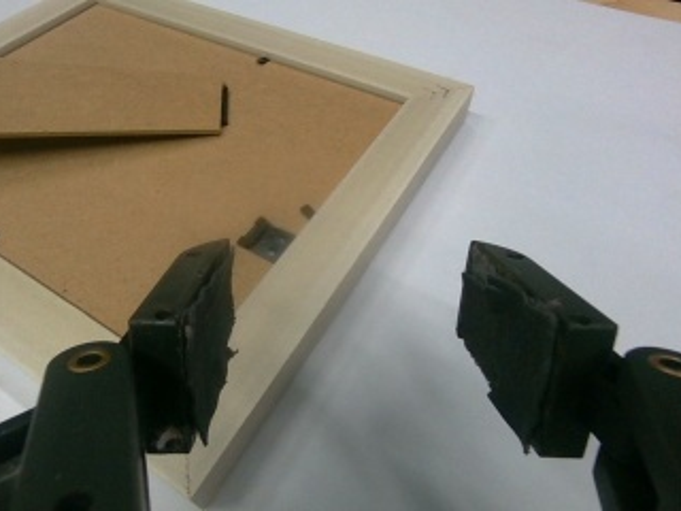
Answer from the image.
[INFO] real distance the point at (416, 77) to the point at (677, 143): 13 cm.
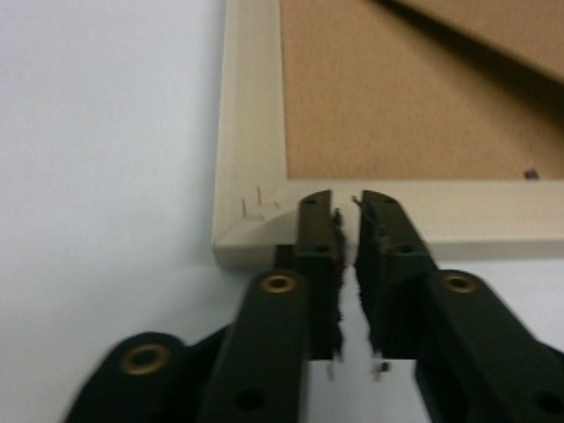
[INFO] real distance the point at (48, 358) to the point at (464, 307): 13 cm.
